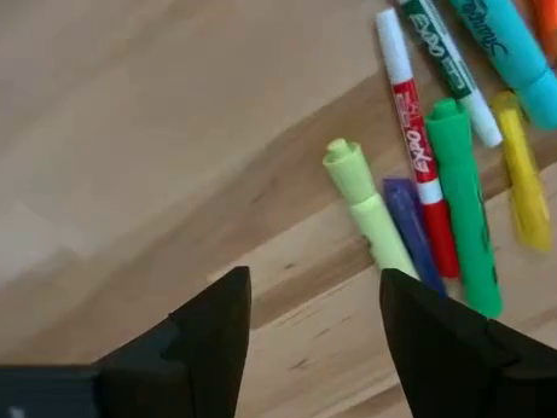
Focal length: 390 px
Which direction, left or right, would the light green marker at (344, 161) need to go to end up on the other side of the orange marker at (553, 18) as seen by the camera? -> right
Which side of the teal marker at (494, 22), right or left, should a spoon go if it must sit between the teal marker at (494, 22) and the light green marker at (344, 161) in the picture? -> left
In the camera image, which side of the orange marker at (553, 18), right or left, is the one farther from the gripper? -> right
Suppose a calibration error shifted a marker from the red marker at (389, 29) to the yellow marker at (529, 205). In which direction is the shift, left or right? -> right
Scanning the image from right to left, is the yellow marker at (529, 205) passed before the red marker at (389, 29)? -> yes
